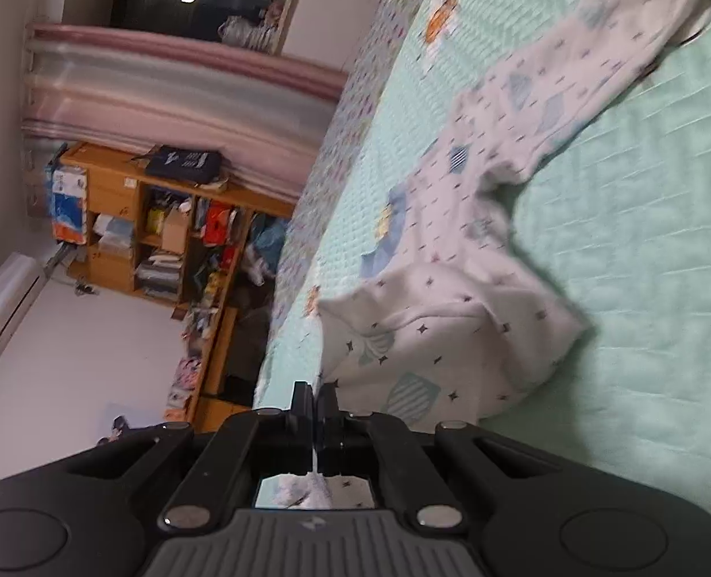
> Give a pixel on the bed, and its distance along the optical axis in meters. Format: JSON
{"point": [659, 261], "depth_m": 0.14}
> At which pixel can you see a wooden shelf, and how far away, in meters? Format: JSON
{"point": [154, 227], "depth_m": 2.46}
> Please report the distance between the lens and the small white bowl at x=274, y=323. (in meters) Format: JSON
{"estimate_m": null}
